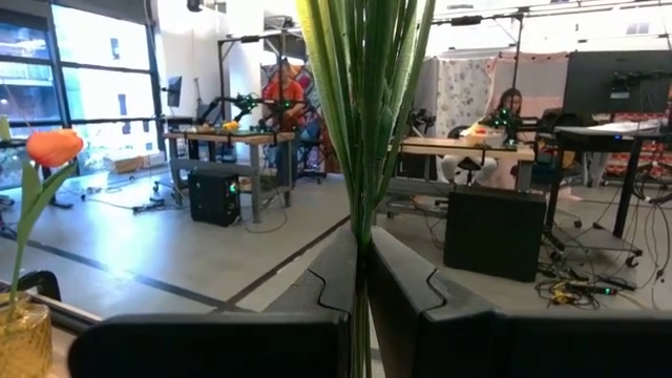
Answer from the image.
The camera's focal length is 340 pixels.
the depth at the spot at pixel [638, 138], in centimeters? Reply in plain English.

The distance from the camera to the spot at pixel [638, 138] is 242.7cm.

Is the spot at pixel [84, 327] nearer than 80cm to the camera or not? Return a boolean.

true

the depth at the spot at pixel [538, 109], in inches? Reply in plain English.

From the lens, the spot at pixel [538, 109] is about 139.0in away.

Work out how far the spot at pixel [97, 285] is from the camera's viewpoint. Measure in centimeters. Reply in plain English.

The estimated depth of the spot at pixel [97, 285] from the camera is 219.6cm.

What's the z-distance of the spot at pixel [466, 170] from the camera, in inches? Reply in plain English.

The estimated depth of the spot at pixel [466, 170] from the camera is 116.2in.

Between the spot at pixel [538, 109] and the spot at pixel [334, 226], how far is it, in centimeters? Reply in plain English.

Straight-line distance, the spot at pixel [334, 226] to the spot at pixel [538, 109]: 244.5cm.

